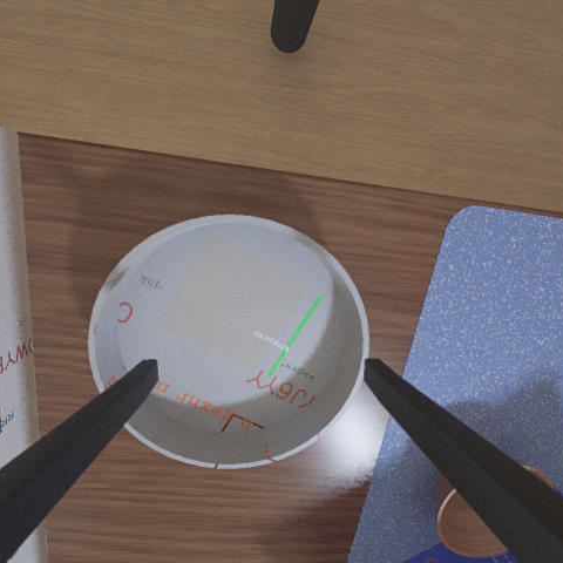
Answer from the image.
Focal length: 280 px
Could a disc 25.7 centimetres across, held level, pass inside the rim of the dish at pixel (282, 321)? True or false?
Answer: false
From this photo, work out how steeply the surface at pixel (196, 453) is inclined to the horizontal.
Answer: 88 deg
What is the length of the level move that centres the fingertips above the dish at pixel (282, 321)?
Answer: 1.6 centimetres
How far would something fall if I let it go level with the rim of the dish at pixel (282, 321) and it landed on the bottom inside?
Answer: 2.3 centimetres
